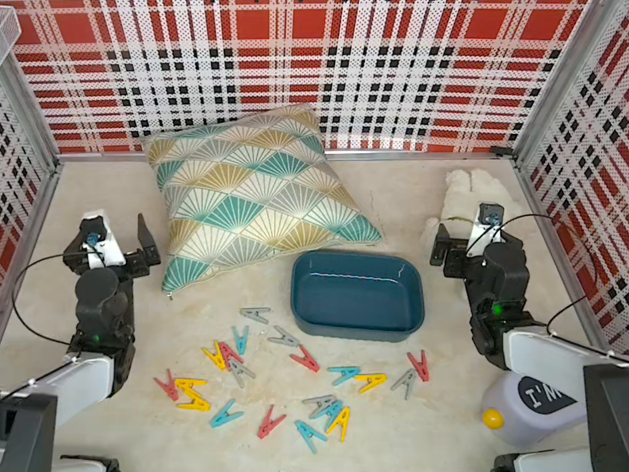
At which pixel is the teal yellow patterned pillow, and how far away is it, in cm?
(246, 190), 95.9 cm
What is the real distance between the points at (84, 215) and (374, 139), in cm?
80.0
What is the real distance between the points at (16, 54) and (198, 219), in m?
0.549
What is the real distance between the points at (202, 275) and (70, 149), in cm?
60.2
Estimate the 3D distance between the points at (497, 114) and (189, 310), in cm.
85.8
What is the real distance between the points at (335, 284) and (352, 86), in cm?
46.8
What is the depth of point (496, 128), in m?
1.226
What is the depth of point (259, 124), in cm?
110.6
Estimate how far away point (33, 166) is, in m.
1.221
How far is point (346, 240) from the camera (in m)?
0.972
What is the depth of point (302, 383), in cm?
88.7
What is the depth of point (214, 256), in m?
0.922
